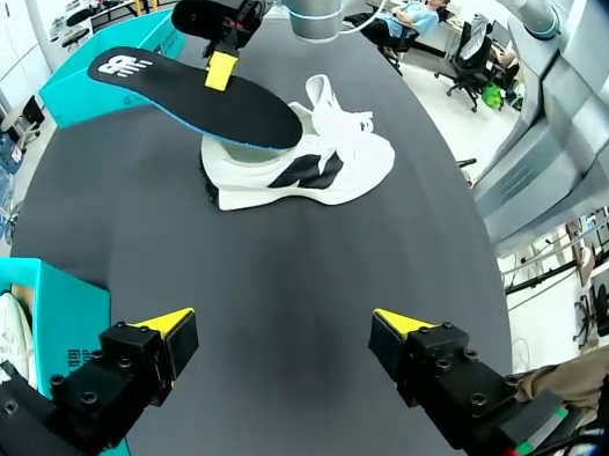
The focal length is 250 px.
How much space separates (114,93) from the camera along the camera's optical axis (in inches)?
13.29

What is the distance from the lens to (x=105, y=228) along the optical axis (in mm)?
281

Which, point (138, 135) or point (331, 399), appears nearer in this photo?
point (331, 399)

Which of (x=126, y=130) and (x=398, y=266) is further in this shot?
(x=126, y=130)

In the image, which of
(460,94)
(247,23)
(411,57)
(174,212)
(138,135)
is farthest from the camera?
(411,57)

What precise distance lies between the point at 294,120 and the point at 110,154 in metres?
0.354

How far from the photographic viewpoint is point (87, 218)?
279 millimetres

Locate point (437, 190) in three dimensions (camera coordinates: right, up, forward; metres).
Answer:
(0.251, 0.069, 0.410)

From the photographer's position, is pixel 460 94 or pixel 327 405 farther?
pixel 460 94

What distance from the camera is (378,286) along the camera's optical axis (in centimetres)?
31.7

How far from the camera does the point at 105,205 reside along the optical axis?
0.295 m

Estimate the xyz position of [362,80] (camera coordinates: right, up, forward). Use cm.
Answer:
(15.9, 37.9, 53.8)

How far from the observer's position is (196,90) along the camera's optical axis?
195 mm

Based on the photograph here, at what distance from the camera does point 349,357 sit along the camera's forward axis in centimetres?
27.2

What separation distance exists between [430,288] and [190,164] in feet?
1.371

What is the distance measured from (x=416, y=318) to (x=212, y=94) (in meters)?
0.375

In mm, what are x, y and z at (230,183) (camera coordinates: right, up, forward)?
(-88, 53, 281)

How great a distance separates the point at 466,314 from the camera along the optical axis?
1.043ft

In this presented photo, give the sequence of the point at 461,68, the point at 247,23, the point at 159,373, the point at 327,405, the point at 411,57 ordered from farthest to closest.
the point at 411,57
the point at 461,68
the point at 327,405
the point at 247,23
the point at 159,373

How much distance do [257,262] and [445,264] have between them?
29.2 cm

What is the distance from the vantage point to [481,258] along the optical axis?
36.6cm

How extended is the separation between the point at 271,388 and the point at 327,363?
7.3 cm

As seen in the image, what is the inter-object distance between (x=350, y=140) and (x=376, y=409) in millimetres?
360
